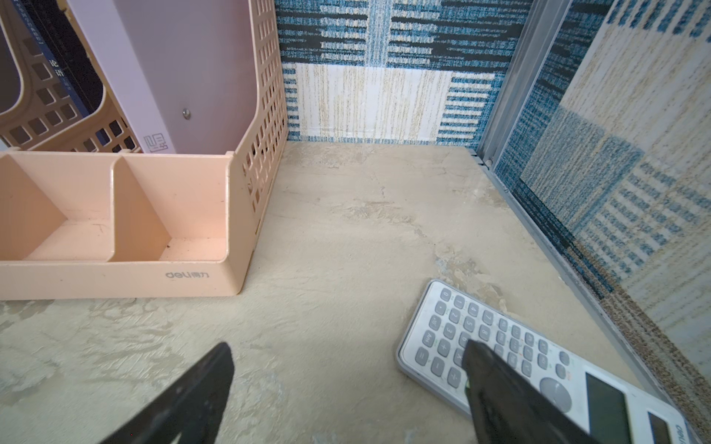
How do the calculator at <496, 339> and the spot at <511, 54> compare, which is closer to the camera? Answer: the calculator at <496, 339>
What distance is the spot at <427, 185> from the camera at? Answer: 36.0 cm
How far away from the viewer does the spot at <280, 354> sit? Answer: 19.2 cm
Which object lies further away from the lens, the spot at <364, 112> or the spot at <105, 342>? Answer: the spot at <364, 112>
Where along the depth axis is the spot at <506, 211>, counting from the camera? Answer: 32.9 cm
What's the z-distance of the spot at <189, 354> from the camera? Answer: 18.7 cm
